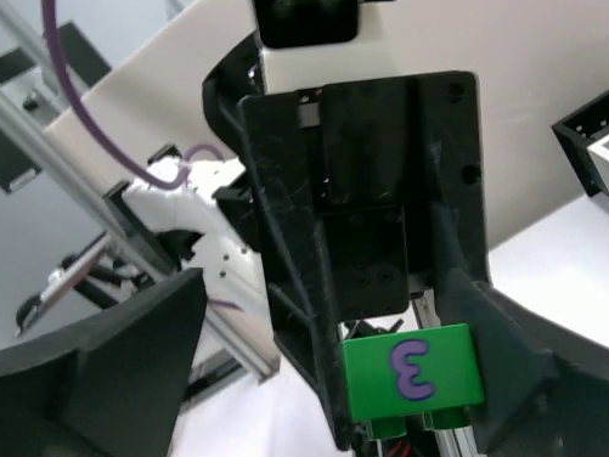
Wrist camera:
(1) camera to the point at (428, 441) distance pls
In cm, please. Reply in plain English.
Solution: In camera coordinates, the point at (428, 441) has a depth of 51.5 cm.
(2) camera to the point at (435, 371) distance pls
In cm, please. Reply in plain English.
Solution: In camera coordinates, the point at (435, 371) has a depth of 10.7 cm.
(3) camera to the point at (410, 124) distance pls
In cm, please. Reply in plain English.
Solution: In camera coordinates, the point at (410, 124) has a depth of 18.6 cm.
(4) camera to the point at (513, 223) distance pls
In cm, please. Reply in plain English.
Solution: In camera coordinates, the point at (513, 223) has a depth of 74.9 cm.
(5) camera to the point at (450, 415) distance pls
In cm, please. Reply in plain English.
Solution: In camera coordinates, the point at (450, 415) has a depth of 11.0 cm.
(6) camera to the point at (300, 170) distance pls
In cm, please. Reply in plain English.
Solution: In camera coordinates, the point at (300, 170) has a depth of 16.8 cm.
